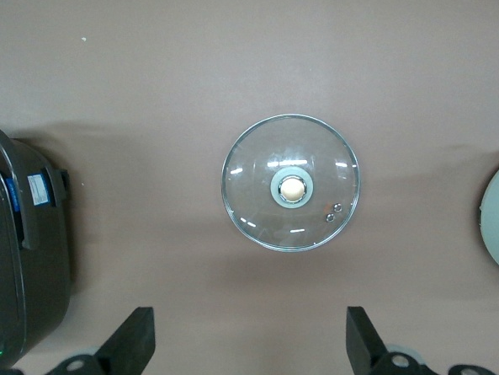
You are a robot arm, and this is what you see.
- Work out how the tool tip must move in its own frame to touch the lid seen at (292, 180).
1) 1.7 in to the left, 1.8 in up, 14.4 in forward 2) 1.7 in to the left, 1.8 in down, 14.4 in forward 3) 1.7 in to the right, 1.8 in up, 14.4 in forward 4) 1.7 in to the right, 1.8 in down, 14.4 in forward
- 3
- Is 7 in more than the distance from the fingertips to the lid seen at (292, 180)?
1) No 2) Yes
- 1
